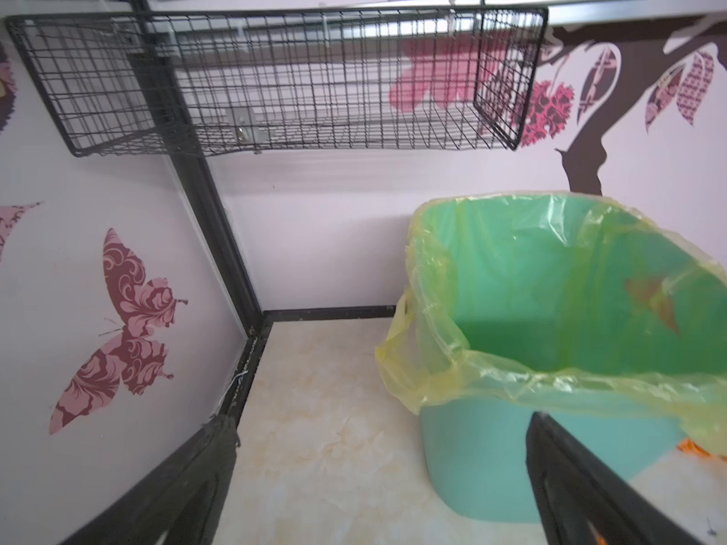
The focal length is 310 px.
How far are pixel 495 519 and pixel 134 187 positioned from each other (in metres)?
0.517

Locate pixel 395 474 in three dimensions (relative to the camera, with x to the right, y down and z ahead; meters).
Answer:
(0.039, 0.225, 0.371)

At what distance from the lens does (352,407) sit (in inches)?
17.20

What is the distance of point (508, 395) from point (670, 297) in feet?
0.580

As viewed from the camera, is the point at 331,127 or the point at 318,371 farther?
the point at 318,371

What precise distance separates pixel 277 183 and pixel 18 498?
37.5cm

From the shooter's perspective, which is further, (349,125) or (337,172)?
(337,172)

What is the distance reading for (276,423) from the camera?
0.432 meters

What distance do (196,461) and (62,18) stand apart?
1.096 feet

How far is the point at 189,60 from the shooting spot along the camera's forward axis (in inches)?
13.83

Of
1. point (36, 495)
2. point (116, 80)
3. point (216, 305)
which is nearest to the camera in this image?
point (36, 495)

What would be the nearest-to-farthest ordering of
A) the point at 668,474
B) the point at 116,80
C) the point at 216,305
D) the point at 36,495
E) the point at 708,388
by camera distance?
1. the point at 708,388
2. the point at 36,495
3. the point at 116,80
4. the point at 668,474
5. the point at 216,305

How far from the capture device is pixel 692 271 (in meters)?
0.214

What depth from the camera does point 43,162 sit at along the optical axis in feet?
0.859

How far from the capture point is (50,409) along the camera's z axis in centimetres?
27.2

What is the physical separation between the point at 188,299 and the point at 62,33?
11.23 inches

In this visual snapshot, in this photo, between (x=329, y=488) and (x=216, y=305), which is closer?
(x=329, y=488)

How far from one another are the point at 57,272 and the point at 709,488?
68.6 cm

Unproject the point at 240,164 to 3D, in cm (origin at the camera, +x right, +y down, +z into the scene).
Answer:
(-17.4, -14.4, 43.5)

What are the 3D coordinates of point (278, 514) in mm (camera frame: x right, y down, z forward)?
(-94, 252, 354)

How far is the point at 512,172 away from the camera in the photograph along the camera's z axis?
0.448 meters

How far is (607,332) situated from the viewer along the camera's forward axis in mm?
295

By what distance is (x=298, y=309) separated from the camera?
59.7 centimetres
